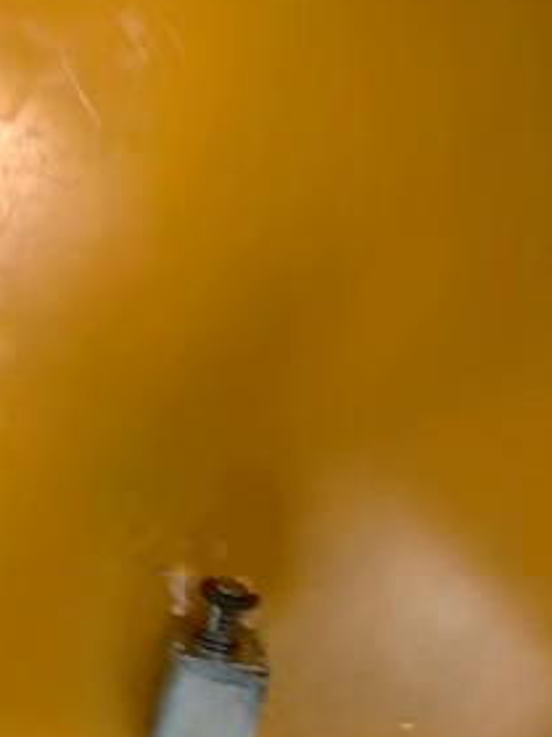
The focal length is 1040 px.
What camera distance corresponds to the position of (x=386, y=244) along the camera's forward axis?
0.373ft

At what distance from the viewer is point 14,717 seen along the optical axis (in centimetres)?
12.5

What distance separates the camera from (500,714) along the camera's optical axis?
13.3 cm

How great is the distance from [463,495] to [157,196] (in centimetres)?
4.9

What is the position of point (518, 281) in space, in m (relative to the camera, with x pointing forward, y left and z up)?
(0.117, -0.026, 0.009)

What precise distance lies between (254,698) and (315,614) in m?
0.01

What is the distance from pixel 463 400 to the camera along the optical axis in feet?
0.39

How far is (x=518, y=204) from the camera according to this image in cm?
11.4

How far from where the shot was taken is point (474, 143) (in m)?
0.11

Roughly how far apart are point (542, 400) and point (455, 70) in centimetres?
3.8

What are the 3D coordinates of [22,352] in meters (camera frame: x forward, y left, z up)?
(0.112, 0.028, 0.002)

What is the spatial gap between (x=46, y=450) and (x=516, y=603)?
2.31 inches

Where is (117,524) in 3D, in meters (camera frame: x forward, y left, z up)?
(0.119, 0.018, -0.018)

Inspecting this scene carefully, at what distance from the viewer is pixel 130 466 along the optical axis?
11.7cm

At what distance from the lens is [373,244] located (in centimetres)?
11.4

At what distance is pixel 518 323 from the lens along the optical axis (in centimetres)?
11.8

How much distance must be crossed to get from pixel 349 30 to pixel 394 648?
0.234 ft
